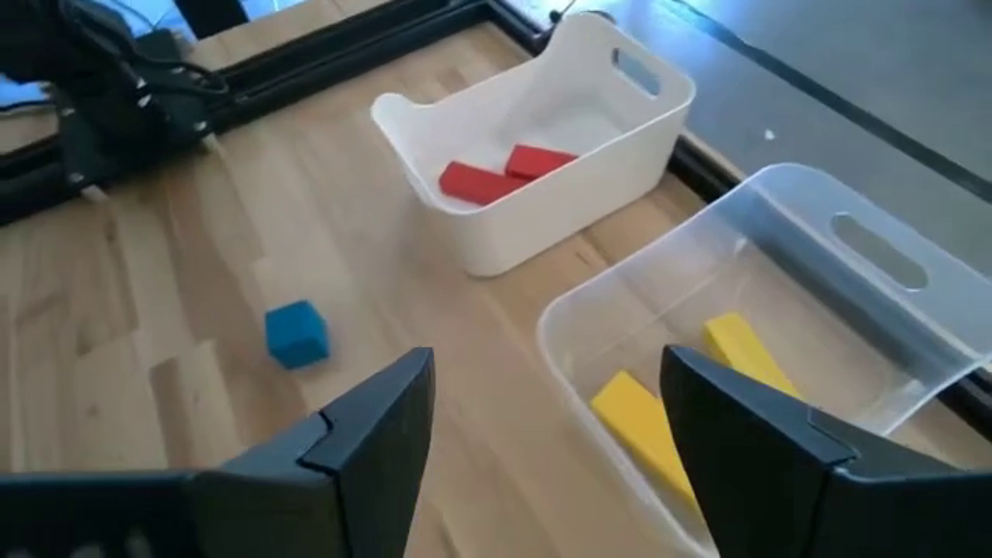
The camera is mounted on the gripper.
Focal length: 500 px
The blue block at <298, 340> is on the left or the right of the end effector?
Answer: left
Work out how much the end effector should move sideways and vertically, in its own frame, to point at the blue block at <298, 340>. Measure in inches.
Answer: 5.5 inches left, then 3.6 inches down
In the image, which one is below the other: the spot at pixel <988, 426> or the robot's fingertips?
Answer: the spot at pixel <988, 426>
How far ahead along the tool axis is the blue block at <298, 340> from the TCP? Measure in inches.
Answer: about 7.4 inches
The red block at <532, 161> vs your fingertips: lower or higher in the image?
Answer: higher
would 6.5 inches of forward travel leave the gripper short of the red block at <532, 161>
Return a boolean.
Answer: true
